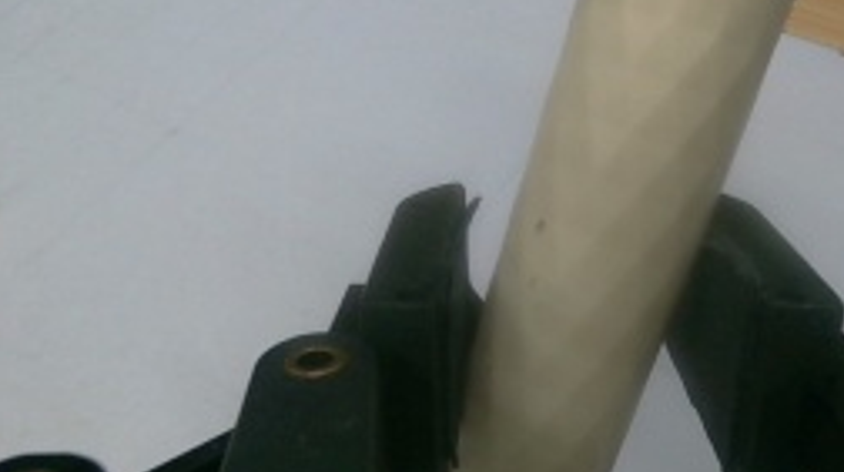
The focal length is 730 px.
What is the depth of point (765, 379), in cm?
7.5
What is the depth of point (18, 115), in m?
0.273
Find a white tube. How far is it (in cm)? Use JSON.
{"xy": [678, 18], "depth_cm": 7.7}
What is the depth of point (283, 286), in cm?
22.4
